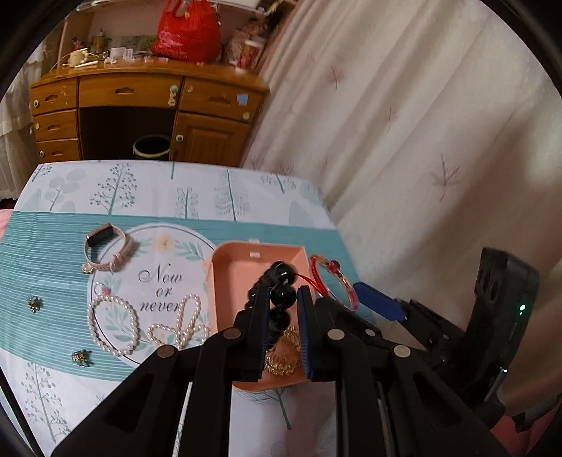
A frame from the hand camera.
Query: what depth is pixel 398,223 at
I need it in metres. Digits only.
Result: 0.319
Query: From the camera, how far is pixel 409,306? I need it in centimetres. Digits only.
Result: 16.6
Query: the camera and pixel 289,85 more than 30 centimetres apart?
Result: Yes
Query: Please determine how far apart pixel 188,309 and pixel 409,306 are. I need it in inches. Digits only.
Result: 9.5
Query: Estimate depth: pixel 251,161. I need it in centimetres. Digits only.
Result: 86.9
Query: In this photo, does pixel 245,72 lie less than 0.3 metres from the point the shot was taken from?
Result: No
